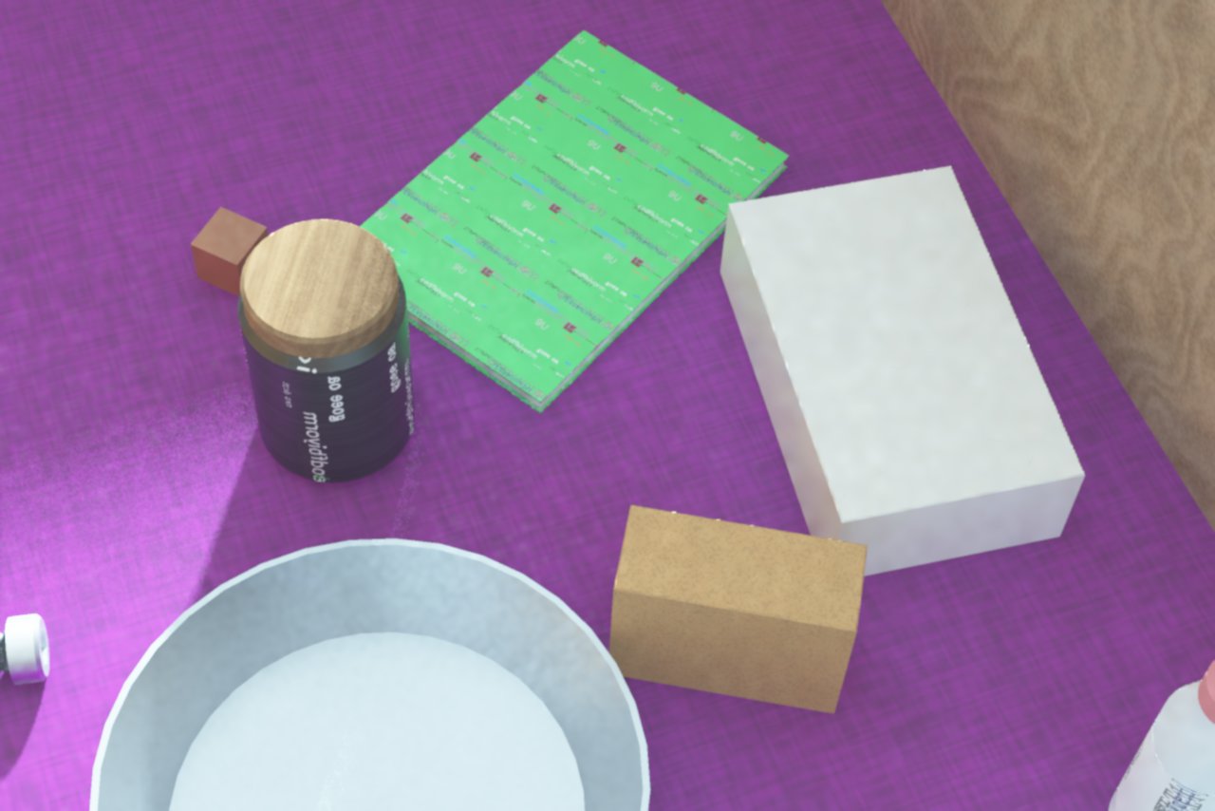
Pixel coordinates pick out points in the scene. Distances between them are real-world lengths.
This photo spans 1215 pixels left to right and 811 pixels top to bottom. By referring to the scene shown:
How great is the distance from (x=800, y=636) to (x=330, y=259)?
10.82 inches

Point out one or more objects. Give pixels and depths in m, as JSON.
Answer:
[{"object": "cube", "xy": [226, 249], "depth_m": 1.091}, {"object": "box", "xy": [736, 608], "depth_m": 0.922}]

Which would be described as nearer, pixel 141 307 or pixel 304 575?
pixel 304 575

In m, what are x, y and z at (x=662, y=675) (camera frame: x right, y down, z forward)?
(0.025, 0.126, 0.984)

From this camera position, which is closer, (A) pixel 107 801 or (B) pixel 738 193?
(A) pixel 107 801

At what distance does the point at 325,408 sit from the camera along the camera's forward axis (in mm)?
987

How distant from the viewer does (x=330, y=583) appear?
0.982m

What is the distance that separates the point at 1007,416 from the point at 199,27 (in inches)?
20.59

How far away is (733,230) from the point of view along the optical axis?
1082 millimetres

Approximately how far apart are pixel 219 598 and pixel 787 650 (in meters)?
0.258

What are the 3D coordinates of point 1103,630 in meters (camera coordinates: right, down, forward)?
(0.238, 0.108, 1.015)

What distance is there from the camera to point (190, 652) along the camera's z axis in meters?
0.957

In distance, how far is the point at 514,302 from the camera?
3.611 feet

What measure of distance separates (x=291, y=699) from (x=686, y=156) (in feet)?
1.246

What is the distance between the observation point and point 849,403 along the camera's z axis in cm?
101.4

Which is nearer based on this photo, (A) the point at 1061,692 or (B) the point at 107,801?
(B) the point at 107,801

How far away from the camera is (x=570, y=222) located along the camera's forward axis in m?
1.132

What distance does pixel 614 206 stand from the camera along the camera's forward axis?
1.139 meters
